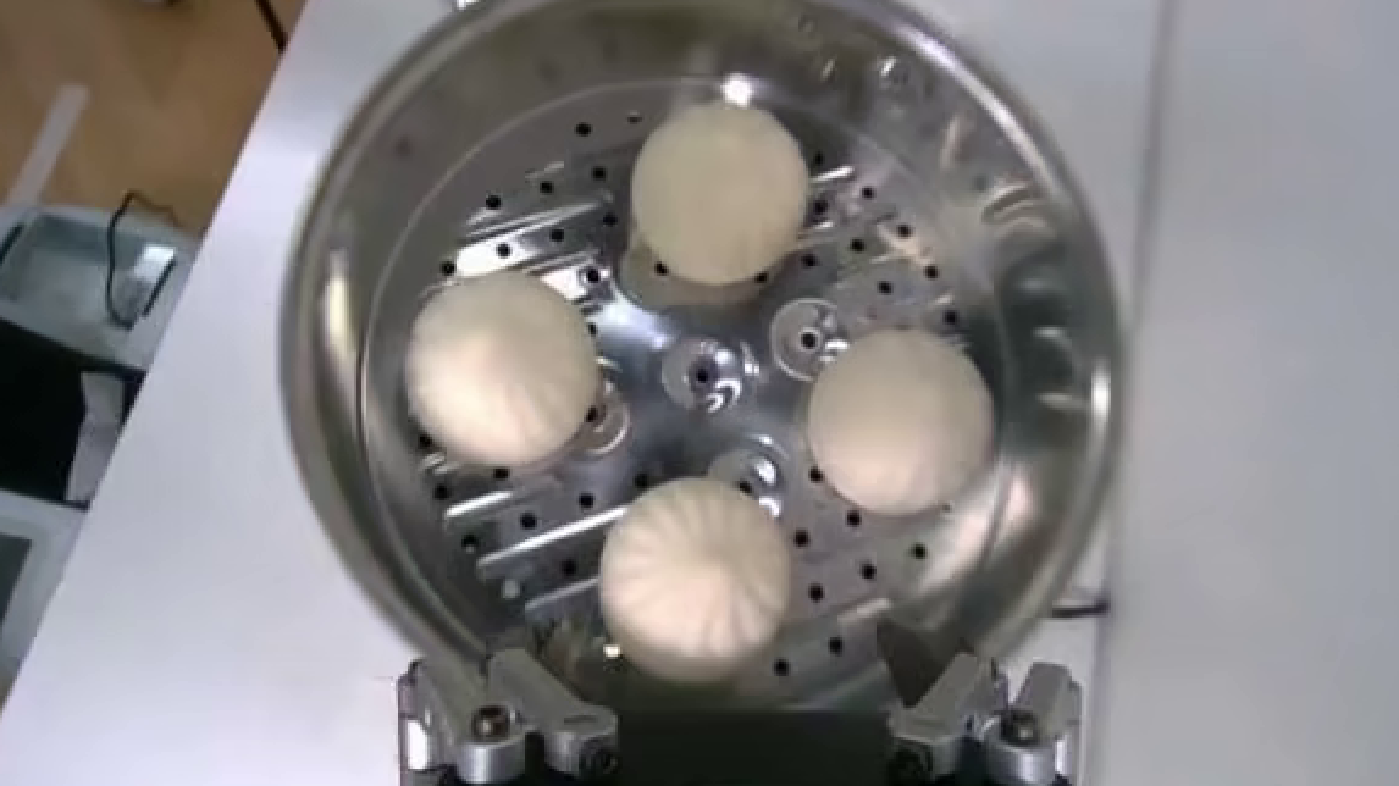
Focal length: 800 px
Distance between the cream-white steamed baozi seen at 499,360 and the smooth cream-white round bun seen at 694,562 please
In cm, please. Digits only.

10.4

In this image, is the smooth cream-white round bun seen at 694,562 narrower than 10 centimeters?

yes

How wide is the cream-white steamed baozi seen at 499,360 from the gripper's point of view, in cm? Digits only.

7.3

